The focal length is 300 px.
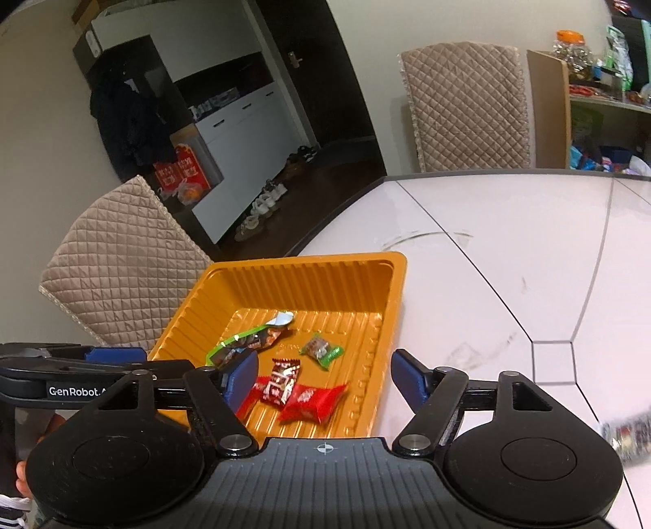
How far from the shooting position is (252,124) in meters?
2.291

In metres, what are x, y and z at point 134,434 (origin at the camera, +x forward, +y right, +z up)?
(0.051, -0.042, -0.034)

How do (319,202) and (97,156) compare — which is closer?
(97,156)

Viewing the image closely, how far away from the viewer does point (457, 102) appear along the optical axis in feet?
2.759

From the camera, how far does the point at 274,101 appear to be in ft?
8.265

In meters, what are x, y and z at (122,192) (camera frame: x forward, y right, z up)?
(0.678, -0.562, 0.245)

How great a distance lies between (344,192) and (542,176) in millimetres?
1842

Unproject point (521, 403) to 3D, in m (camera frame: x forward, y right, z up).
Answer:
(0.073, 0.060, -0.038)

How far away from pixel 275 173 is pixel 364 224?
239.2 cm

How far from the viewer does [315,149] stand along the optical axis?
116.83 inches

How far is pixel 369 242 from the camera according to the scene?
433 millimetres

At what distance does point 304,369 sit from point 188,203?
1977 mm

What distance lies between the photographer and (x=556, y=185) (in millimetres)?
377

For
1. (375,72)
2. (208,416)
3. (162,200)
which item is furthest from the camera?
(162,200)

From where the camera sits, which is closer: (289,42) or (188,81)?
(188,81)

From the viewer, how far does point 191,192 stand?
1.934 metres

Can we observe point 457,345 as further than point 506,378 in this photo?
Yes

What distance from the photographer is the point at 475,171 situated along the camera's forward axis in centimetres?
47.7

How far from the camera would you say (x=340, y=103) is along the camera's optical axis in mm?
2607

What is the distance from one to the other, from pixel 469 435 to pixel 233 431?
5.3cm

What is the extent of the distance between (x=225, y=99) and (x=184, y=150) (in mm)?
682

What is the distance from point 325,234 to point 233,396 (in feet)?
1.329

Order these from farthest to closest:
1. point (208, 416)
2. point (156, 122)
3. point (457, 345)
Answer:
point (156, 122) → point (457, 345) → point (208, 416)
